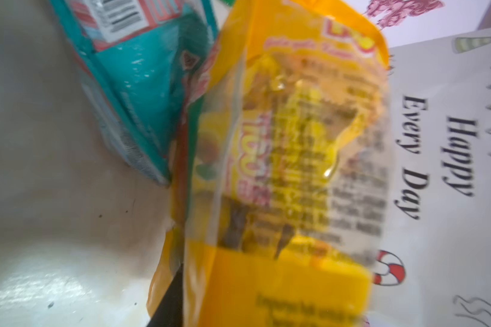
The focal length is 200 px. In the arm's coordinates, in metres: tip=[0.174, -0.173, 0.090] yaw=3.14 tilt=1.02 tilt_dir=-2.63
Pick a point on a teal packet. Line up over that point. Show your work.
Teal packet: at (140, 33)
Going straight down, the gripper lands at: (122, 234)
Offset right in the picture ≈ -0.027 m, after correcting for the viewing angle (in raw pixels, the point is right of the landing spot)
Offset up in the picture ≈ 0.097 m
Picture right, in the arm's axes = (cos(yaw), sin(yaw)) = (cos(3.14), sin(3.14)) = (-1.000, 0.002)
Picture up, in the arm's axes = (-sin(yaw), cos(yaw)) = (-0.002, -1.000)
Move = offset right · picture right + offset up · picture up = -0.027 · (-1.000, 0.002) + 0.097 · (-0.002, -1.000) = (0.027, -0.097) m
Goal = tip + move = (0.174, -0.173) + (0.027, -0.097) = (0.201, -0.270) m
Distance to move = √(0.027² + (-0.097)²) = 0.101 m
Already lined up (within 0.02 m)? 0.101 ≥ 0.02, so no
